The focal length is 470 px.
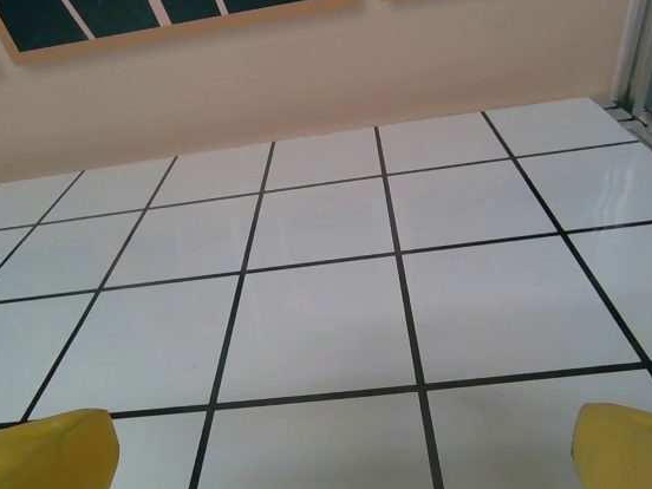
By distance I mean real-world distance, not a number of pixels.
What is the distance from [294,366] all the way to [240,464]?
0.054 metres

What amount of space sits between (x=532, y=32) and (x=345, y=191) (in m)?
0.245

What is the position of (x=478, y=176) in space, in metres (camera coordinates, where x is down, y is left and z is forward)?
(-0.051, -0.114, 0.348)

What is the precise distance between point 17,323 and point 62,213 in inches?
5.59

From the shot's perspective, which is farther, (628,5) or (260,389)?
(628,5)

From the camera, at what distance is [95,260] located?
34.3cm

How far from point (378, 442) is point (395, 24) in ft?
1.218

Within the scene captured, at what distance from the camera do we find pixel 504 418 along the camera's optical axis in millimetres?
192

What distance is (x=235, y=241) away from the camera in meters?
0.332

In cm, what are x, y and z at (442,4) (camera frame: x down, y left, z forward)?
(-21.4, -10.4, 41.8)

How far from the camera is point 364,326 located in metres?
0.247

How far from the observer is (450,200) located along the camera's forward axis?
1.077 ft

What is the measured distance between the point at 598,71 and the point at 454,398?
0.400 metres

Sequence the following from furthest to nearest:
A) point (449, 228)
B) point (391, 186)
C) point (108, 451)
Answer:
point (391, 186), point (449, 228), point (108, 451)

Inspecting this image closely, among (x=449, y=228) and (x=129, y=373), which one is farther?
(x=449, y=228)

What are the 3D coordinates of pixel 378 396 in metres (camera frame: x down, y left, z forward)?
(0.070, -0.024, 0.211)

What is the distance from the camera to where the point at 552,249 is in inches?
10.63

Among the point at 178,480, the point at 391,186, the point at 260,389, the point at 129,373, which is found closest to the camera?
the point at 178,480

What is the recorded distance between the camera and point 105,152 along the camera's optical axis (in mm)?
498

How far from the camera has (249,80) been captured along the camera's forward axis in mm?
456

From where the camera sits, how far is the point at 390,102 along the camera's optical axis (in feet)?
1.529

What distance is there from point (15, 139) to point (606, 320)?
0.553 m

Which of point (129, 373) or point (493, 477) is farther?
point (129, 373)
